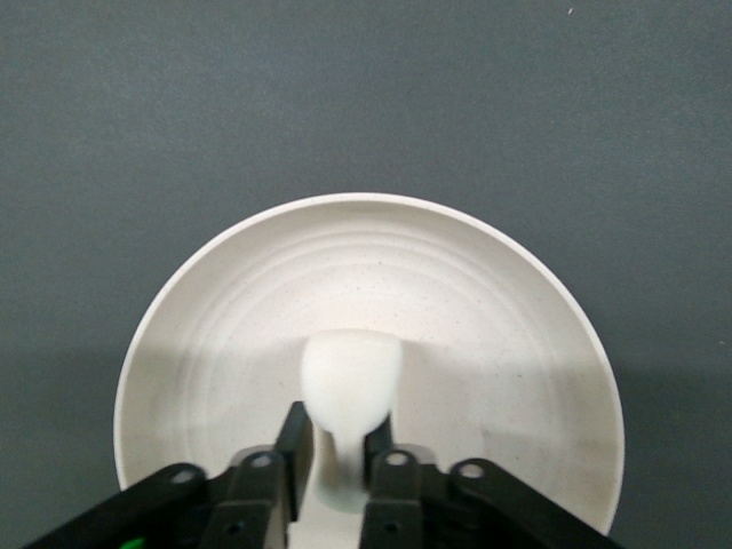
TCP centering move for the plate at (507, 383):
2.7in to the right and 0.6in up
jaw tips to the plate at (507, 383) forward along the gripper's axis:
1.1in
